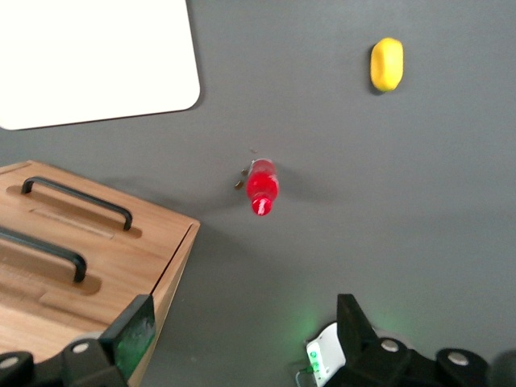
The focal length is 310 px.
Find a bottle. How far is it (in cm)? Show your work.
Position in the image: (262, 189)
Edge pixels: (246, 187), (278, 187)
Size in the image = 278 − 246 = 32 px
Real size ≈ 4.9 cm
Distance from the camera = focal length × real size / size in the image = 310 × 4.9 / 32 = 47.5 cm
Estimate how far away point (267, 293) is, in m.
0.68
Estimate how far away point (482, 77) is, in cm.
54.0
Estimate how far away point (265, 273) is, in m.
0.67
